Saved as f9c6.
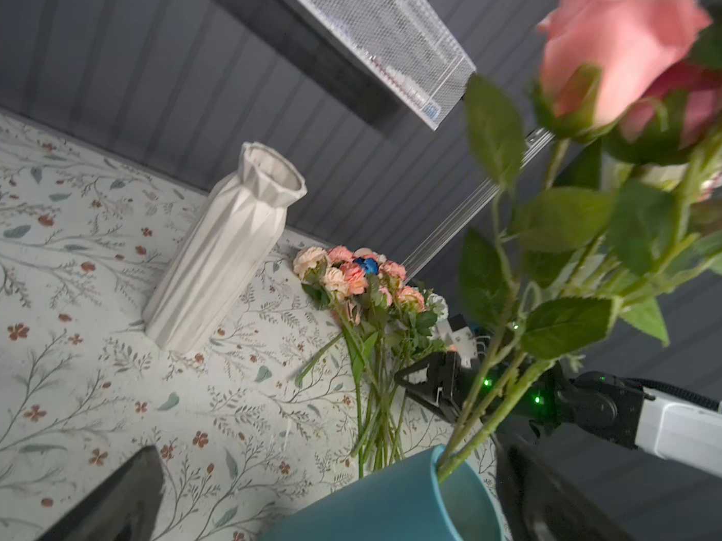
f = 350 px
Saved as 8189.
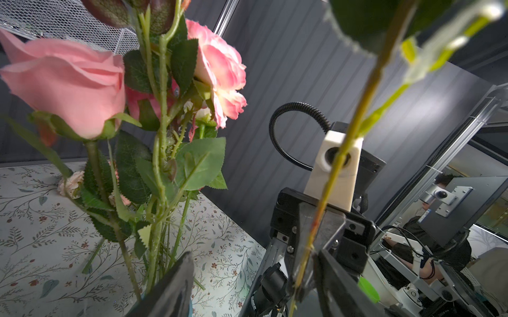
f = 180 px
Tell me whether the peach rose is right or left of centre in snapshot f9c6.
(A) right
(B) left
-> (A)
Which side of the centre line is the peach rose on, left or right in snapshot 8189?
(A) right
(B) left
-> (B)
